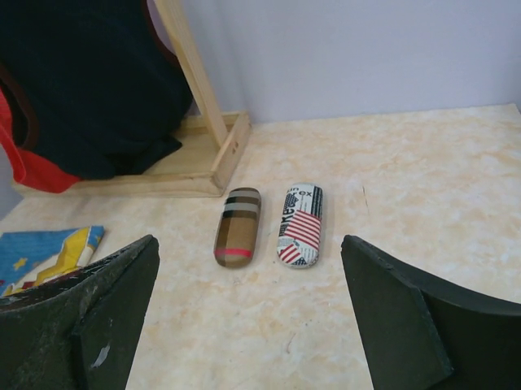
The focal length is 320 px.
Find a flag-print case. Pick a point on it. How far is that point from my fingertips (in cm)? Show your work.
Where the fingertips would meet: at (252, 240), depth ≈ 14.9 cm
Flag-print case: at (301, 223), depth ≈ 47.6 cm
Ahead = object depth − fingertip depth = 47.6 − 14.9 = 32.7 cm
Right of the fingertips ≈ 6.5 cm
Down from the fingertips ≈ 1.9 cm
Straight-line distance = √(ahead² + right² + down²) = √(32.7² + 6.5² + 1.9²) = 33.4 cm
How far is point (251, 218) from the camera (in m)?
0.516
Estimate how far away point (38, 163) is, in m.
0.591
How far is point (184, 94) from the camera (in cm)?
72.6
